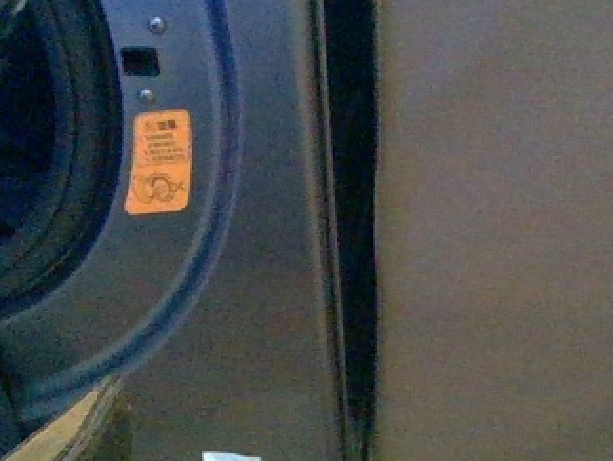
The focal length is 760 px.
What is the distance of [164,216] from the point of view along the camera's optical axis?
40.8 cm

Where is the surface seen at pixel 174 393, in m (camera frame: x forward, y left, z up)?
(0.475, 0.081, -0.100)

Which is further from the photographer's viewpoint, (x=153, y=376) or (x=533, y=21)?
(x=153, y=376)

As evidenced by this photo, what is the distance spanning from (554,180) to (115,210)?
0.761ft

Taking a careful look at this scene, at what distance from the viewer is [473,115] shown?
0.371 metres

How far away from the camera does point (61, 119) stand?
39.5 cm

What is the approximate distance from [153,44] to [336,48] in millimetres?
87

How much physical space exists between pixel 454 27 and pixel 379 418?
0.927 feet

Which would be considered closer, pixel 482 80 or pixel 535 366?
pixel 482 80

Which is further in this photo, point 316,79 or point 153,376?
point 153,376

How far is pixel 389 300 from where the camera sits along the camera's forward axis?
450 mm

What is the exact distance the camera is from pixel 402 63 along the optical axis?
14.40 inches

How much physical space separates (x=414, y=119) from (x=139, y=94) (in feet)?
0.443

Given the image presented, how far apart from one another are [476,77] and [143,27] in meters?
0.158

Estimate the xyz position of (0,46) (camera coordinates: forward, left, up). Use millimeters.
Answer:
(820, 321, 194)

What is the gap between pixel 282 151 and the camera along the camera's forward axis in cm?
37.6

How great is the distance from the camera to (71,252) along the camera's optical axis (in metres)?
0.439

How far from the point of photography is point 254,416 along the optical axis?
0.476 meters

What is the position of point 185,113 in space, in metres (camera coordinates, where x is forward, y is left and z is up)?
(0.373, 0.058, 0.057)

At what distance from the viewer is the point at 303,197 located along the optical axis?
0.388 meters

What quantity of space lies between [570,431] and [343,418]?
0.505 feet
